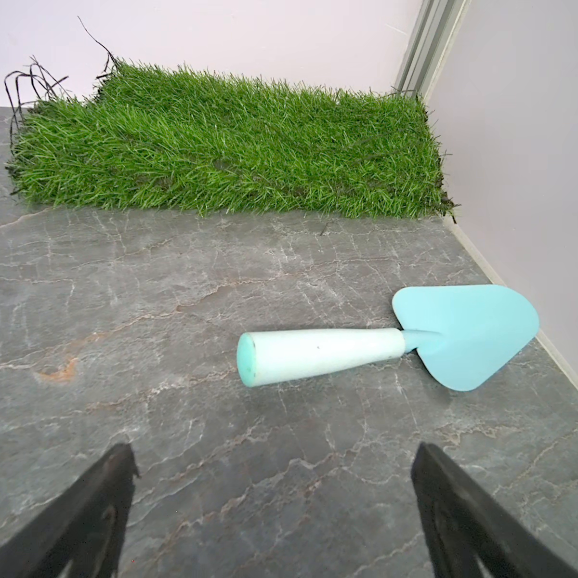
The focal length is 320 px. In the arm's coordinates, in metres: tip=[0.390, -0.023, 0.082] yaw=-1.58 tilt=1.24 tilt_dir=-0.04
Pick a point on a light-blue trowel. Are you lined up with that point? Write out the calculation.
Light-blue trowel: pixel (383, 346)
Where the gripper would land, going straight down: (257, 519)
Offset right in the picture: about 0.070 m
Offset up in the picture: about 0.079 m
Picture right, in the arm's axes = (cos(yaw), sin(yaw)) = (cos(-1.58), sin(-1.58)) = (-0.009, -1.000)
Picture up, in the arm's axes = (-sin(yaw), cos(yaw)) = (1.000, -0.009)
Move = offset right * picture right + offset up * picture up = 0.070 * (-0.009, -1.000) + 0.079 * (1.000, -0.009) = (0.078, -0.071) m
Target = tip + move = (0.390, -0.023) + (0.078, -0.071) = (0.468, -0.094) m
Distance to move = sqrt(0.078^2 + (-0.071)^2) = 0.105 m
Lined up (within 0.02 m)? 0.105 >= 0.02, so no
